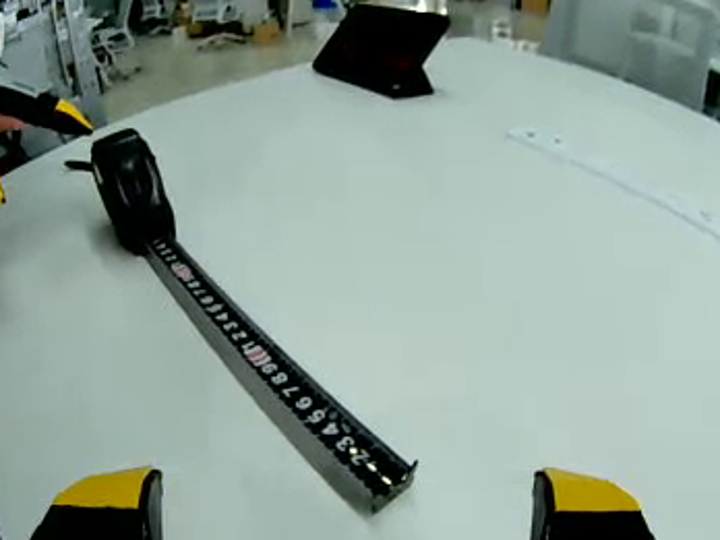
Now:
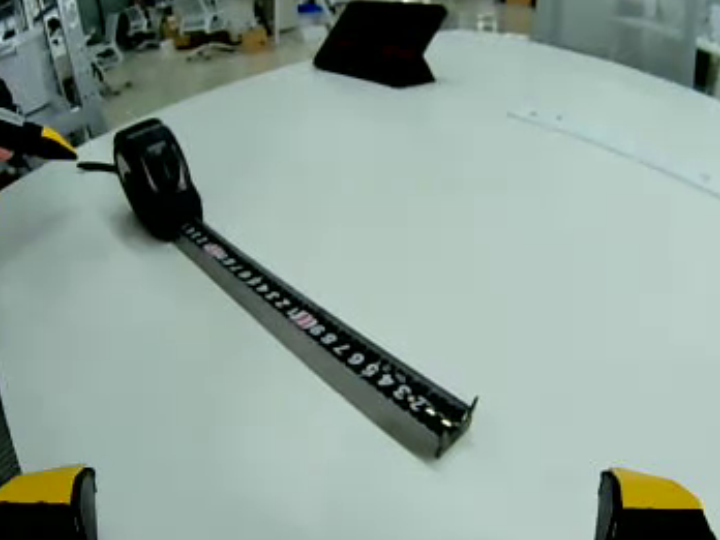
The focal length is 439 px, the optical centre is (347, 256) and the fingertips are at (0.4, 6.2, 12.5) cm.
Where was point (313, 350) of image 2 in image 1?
[263, 389]
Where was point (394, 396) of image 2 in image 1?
[336, 447]
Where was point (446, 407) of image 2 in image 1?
[387, 464]
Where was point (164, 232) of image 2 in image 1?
[135, 247]
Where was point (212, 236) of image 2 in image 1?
[180, 255]
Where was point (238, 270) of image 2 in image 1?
[201, 294]
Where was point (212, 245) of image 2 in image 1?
[179, 264]
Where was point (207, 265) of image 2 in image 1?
[173, 286]
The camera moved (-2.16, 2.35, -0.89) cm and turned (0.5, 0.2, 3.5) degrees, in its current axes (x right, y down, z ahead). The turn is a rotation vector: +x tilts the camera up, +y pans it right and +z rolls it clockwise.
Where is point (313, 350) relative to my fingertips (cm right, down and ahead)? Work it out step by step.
Same point in image 1: (263, 389)
Lens distortion: too large to triangulate
Depth by eye ~ 21.9 cm
Right of the camera = (x - centre x) * depth / focal length = (313 - 347) * 21.9 / 439 = -1.7 cm
Down from the camera = (y - centre y) * depth / focal length = (350 - 256) * 21.9 / 439 = 4.7 cm
From the fingertips = (right, down, depth) - fingertips = (-1.7, 4.7, 21.9) - (0.4, 6.2, 12.5) = (-2.1, -1.5, 9.4) cm
Would the fingertips close on that exact spot? no
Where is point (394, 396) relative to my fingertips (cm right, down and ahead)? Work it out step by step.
Same point in image 1: (336, 447)
Lens distortion: too large to triangulate
Depth by eye ~ 18.8 cm
Right of the camera ~ 2.1 cm
Down from the camera ~ 6.2 cm
From the fingertips = (right, down, depth) - fingertips = (2.1, 6.2, 18.8) - (0.4, 6.2, 12.5) = (1.7, 0.0, 6.3) cm
Would the fingertips close on that exact spot? no
